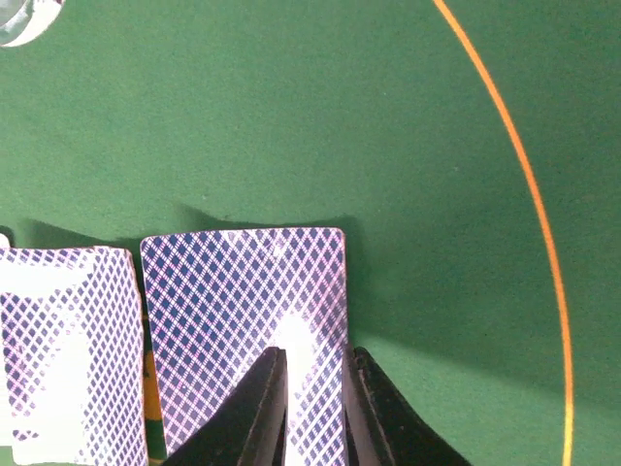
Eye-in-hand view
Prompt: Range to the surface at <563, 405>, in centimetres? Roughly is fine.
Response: About 10 centimetres from the camera.

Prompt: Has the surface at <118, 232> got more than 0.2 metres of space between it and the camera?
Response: no

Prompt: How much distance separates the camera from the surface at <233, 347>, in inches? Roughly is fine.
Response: It's 4 inches away.

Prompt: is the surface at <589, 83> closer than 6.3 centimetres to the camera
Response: no

